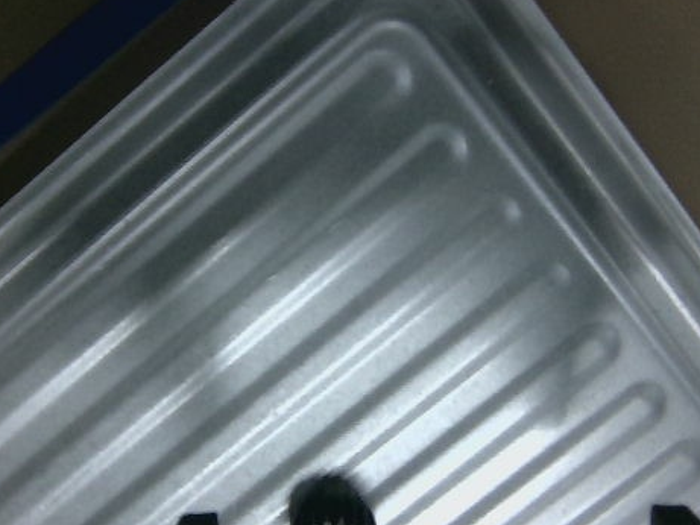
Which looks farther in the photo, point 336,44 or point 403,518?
point 403,518

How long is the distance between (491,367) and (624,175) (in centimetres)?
5.5

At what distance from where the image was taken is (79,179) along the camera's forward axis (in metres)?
0.154

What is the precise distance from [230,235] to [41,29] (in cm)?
5.7

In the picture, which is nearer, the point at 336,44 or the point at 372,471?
the point at 336,44

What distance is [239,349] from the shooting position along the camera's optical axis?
0.545 feet

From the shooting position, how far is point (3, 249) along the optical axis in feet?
0.514

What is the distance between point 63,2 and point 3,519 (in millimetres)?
120

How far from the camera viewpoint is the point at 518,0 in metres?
0.147

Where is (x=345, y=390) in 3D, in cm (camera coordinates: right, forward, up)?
(-0.1, 16.9, -3.1)

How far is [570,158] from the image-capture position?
6.26 inches

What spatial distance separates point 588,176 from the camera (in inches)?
6.30

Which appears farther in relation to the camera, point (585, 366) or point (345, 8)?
point (585, 366)

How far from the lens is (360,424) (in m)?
0.171

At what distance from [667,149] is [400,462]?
98 millimetres

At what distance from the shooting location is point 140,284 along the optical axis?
0.532 feet

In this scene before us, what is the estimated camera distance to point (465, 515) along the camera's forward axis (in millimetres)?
177

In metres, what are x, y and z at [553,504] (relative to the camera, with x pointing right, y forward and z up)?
(0.052, 0.178, -0.062)

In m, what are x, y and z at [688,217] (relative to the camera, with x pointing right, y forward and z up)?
(0.077, 0.158, 0.010)

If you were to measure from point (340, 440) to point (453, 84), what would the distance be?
0.289 ft

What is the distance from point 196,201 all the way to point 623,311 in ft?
0.340
